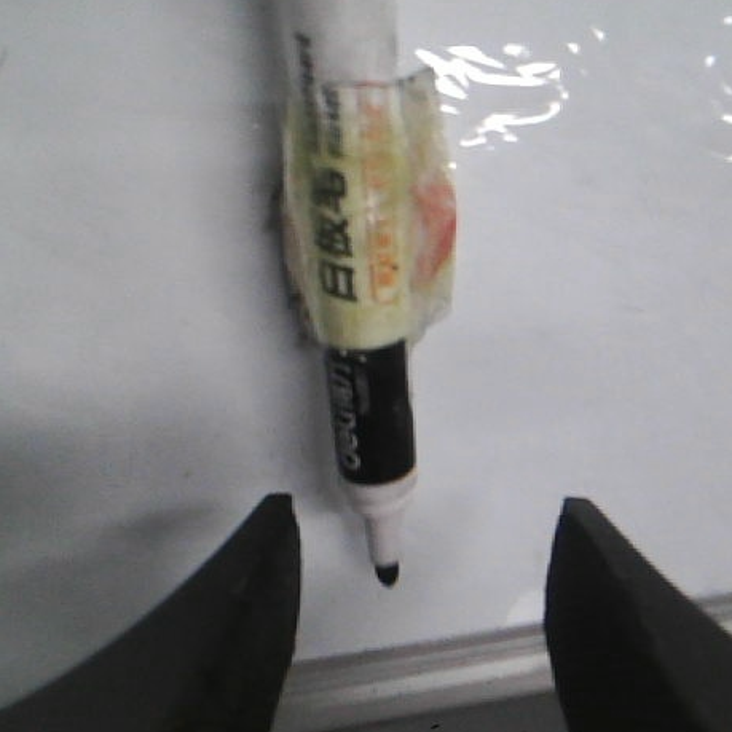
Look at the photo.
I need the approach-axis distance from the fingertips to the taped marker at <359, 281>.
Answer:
approximately 1.9 centimetres
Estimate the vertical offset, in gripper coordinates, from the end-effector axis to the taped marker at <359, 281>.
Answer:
3.6 centimetres up
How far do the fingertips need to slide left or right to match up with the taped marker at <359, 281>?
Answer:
1.0 centimetres left
